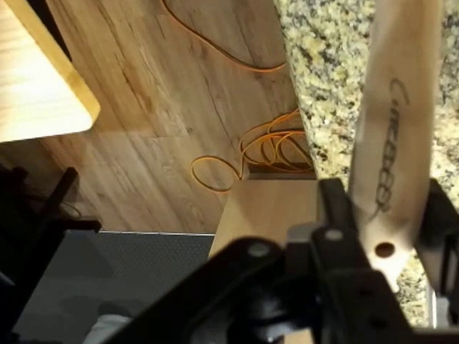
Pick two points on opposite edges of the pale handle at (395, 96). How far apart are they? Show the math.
Physical size ≈ 2.0 cm
Opposite edges: (363, 92), (435, 101)
Size in pixels = √((435 - 363)² + (101 - 92)²) = 73 px
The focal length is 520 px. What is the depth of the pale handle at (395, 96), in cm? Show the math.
Distance = focal length · physical size / size in pixels = 520 · 2.0 / 73 = 14.2 cm
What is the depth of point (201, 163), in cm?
190.7
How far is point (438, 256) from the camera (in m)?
0.141
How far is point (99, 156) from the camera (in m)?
1.998
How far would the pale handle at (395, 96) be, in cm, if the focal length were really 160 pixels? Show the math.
Distance = focal length · physical size / size in pixels = 160 · 2.0 / 73 = 4.4 cm
